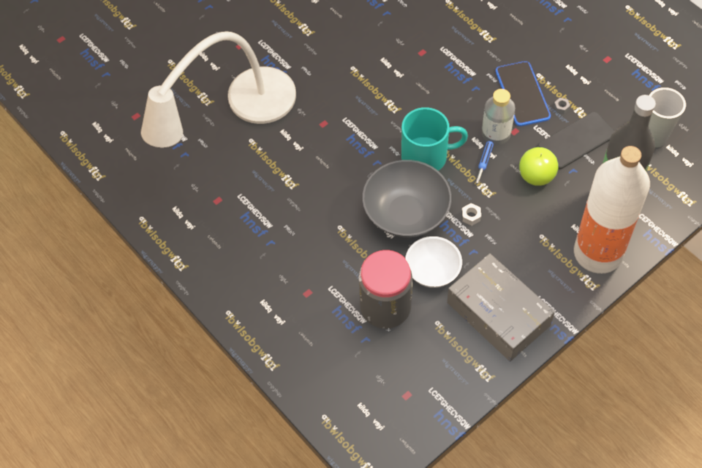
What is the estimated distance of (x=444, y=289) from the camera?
202.8 cm

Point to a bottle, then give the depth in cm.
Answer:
(611, 212), 186.2 cm

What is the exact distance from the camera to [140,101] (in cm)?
225.0

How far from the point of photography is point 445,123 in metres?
2.101

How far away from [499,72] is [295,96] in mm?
402

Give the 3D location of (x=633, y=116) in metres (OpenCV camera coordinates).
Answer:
(0.461, -0.191, 1.876)

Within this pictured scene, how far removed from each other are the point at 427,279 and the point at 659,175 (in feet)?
1.603

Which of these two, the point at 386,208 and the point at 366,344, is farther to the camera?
the point at 386,208

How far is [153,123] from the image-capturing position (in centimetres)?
193.5

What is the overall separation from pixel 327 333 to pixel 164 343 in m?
0.926

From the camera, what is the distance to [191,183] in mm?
2152

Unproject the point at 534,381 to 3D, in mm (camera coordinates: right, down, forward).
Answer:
(438, 351, 2741)

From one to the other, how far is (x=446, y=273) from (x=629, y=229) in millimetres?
327

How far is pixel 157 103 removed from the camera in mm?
1907

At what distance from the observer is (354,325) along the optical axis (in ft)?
6.552

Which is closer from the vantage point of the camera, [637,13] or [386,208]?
[386,208]

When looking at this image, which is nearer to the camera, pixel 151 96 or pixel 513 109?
pixel 151 96

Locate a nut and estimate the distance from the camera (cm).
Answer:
[471,209], 209.8 cm

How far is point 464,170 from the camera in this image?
2151 mm
